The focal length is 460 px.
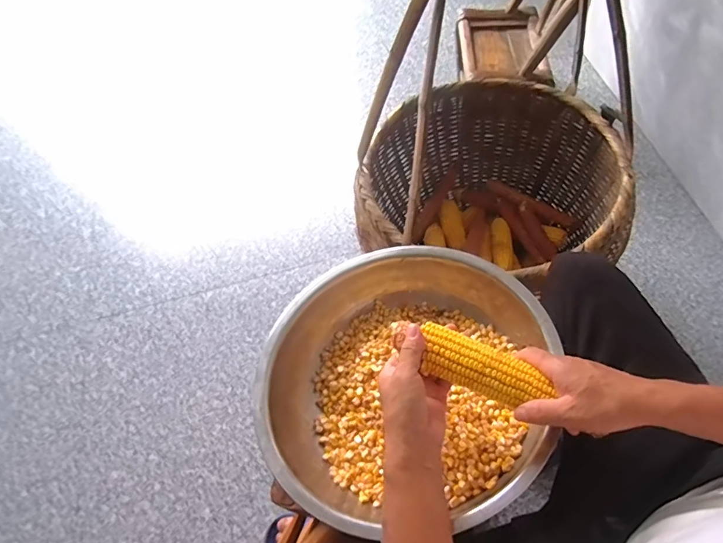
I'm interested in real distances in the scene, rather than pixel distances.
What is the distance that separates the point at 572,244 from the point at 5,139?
1.642m

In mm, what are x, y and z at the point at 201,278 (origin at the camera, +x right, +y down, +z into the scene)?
(-384, 22, 1206)

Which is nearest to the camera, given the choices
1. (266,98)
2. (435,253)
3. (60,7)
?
(435,253)

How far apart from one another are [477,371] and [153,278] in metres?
0.995

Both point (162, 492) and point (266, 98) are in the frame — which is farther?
point (266, 98)

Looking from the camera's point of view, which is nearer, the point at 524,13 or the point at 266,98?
the point at 524,13

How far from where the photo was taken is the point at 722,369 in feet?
2.888

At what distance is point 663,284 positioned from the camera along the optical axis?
3.263 feet

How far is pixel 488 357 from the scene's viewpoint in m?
0.456

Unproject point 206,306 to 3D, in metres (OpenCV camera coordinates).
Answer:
(-0.359, 0.090, 1.163)

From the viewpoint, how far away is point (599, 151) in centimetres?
86.6

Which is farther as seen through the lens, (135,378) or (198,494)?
(135,378)

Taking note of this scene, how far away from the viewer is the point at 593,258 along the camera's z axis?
570mm

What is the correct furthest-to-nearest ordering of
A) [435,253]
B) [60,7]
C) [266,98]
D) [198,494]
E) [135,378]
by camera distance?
[60,7], [266,98], [135,378], [198,494], [435,253]

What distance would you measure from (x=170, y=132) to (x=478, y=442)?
1.387 metres

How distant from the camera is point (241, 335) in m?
1.110

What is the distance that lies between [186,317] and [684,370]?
1.030 m

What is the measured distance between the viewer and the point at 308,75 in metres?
1.582

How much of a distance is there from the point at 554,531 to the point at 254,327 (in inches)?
32.67

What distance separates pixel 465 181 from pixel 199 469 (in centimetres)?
86.3

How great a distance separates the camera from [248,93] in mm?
1606

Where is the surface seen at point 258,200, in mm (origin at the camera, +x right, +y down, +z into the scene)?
(-275, -192, 1355)

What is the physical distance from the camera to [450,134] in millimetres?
1028
